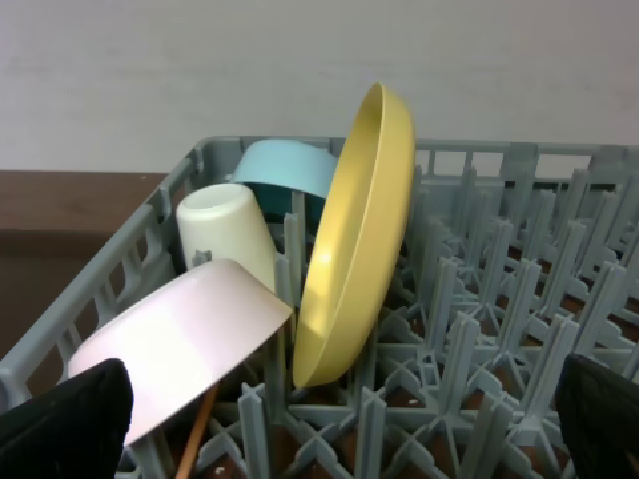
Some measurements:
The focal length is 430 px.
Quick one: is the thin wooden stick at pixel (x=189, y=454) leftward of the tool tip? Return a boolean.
true
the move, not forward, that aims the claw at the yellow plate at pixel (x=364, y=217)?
You'd go 1.1 centimeters right and 0.4 centimeters up.
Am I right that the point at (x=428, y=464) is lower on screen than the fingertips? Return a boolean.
True.
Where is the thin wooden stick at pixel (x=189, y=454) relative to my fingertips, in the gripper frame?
The gripper should go 8.0 centimeters left, 13.4 centimeters down and 9.2 centimeters forward.
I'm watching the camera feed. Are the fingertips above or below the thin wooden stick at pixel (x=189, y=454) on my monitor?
The fingertips appear above the thin wooden stick at pixel (x=189, y=454) in the picture.
